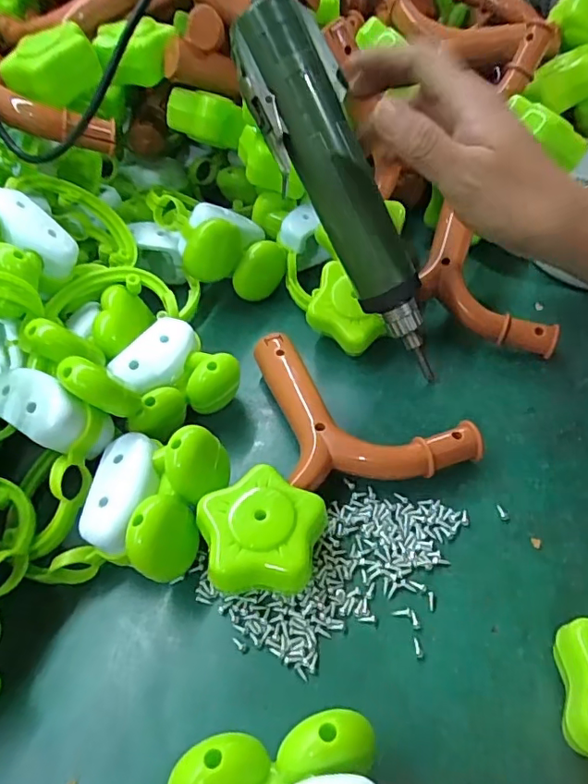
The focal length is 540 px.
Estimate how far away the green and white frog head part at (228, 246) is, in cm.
43.4
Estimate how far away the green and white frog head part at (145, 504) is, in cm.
30.6
